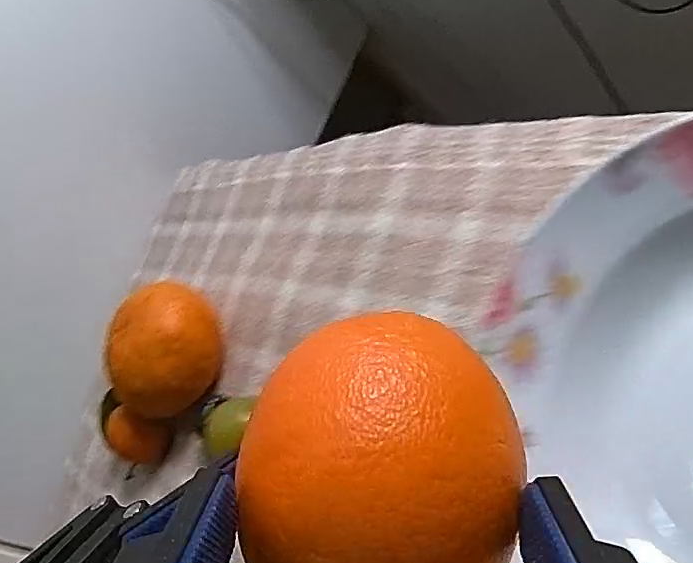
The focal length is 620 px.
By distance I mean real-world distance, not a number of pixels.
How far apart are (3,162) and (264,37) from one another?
27.8 centimetres

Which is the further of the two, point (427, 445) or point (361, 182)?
point (361, 182)

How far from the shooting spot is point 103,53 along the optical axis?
46.2cm

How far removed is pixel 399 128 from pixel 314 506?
0.815 feet

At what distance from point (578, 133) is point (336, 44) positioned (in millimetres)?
446

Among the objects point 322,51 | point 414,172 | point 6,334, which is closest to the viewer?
point 414,172

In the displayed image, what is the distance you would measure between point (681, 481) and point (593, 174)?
0.321ft

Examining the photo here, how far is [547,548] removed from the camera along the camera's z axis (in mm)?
92

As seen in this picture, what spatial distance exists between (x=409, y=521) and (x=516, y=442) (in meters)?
0.031

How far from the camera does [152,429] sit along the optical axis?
0.330 meters

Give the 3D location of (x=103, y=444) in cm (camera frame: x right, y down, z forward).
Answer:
(-16.8, 10.9, 39.0)

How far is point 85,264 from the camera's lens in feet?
1.537

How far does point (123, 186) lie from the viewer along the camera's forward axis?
48.7 centimetres

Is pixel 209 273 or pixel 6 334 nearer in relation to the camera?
pixel 209 273

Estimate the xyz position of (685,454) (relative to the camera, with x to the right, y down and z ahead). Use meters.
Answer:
(0.097, 0.048, 0.153)

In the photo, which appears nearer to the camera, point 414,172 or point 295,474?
point 295,474

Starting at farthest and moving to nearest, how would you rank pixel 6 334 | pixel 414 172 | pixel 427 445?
pixel 6 334 → pixel 414 172 → pixel 427 445

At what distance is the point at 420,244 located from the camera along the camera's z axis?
271 mm

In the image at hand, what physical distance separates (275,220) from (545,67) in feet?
1.226

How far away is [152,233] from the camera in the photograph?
0.475 metres

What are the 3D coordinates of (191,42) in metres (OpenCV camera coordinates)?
(-0.140, -0.217, 0.516)

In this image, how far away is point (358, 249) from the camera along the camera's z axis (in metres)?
0.297

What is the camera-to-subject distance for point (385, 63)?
70.3cm
